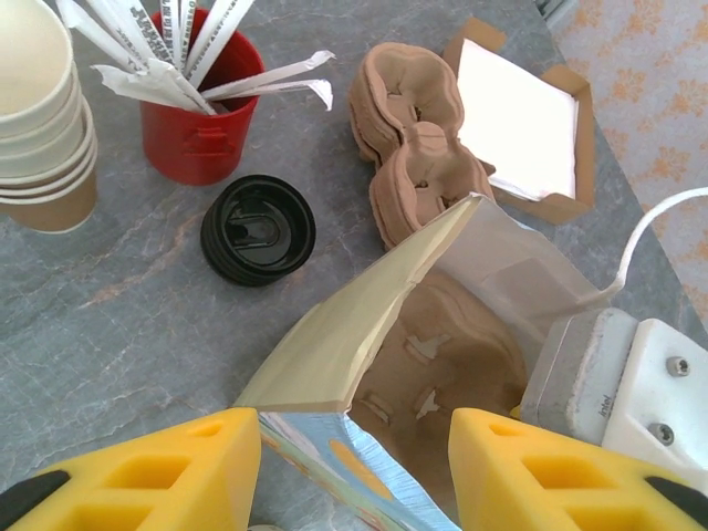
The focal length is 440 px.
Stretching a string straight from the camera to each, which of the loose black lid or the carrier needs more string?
the loose black lid
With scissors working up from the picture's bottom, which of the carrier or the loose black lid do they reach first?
the carrier
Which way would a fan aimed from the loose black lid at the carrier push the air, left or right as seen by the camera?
right
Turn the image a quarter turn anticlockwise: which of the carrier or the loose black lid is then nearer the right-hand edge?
the carrier
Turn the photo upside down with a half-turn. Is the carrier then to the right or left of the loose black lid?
left
